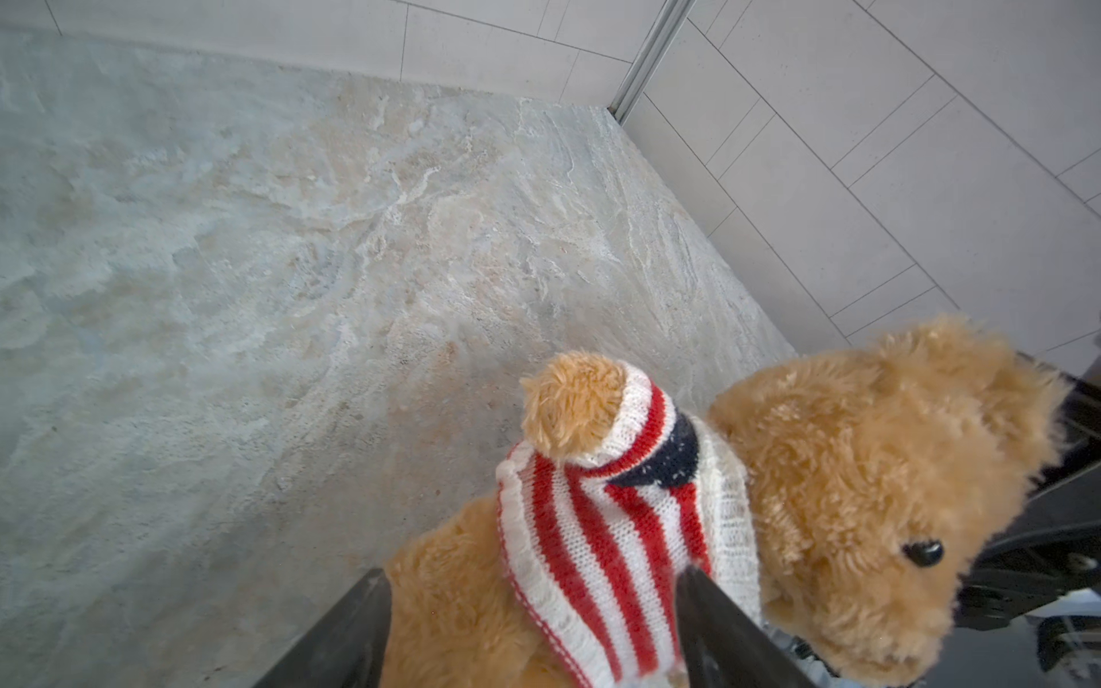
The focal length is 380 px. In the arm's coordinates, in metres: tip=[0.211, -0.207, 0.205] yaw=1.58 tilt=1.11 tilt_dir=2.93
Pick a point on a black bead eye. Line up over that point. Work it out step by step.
Black bead eye: at (923, 552)
Where the gripper would land: (402, 628)
Offset right in the picture ≈ 0.135 m
Offset up in the picture ≈ 0.013 m
Picture right, in the arm's axes = (cos(yaw), sin(yaw)) = (cos(1.58), sin(1.58)) = (-0.009, 1.000)
Picture up, in the arm's axes = (-sin(yaw), cos(yaw)) = (-1.000, -0.009)
Move = offset right × picture right + offset up × picture up = 0.135 × (-0.009, 1.000) + 0.013 × (-1.000, -0.009) = (-0.014, 0.135) m
New position = tip + move = (0.211, -0.207) + (-0.014, 0.135) = (0.197, -0.072) m
Length of the move = √((-0.014)² + 0.135²) = 0.136 m
Lined up to begin with (within 0.02 m)? 0.136 ≥ 0.02, so no
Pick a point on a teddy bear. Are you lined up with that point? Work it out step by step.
Teddy bear: at (846, 476)
Where the gripper would land: (402, 628)
Offset right in the picture ≈ 0.110 m
Offset up in the picture ≈ 0.033 m
Picture right, in the arm's axes = (cos(yaw), sin(yaw)) = (cos(1.58), sin(1.58)) = (-0.009, 1.000)
Picture up, in the arm's axes = (-sin(yaw), cos(yaw)) = (-1.000, -0.009)
Move = offset right × picture right + offset up × picture up = 0.110 × (-0.009, 1.000) + 0.033 × (-1.000, -0.009) = (-0.034, 0.110) m
New position = tip + move = (0.211, -0.207) + (-0.034, 0.110) = (0.177, -0.097) m
Length of the move = √((-0.034)² + 0.110²) = 0.115 m
Lined up (within 0.02 m)? 0.115 ≥ 0.02, so no
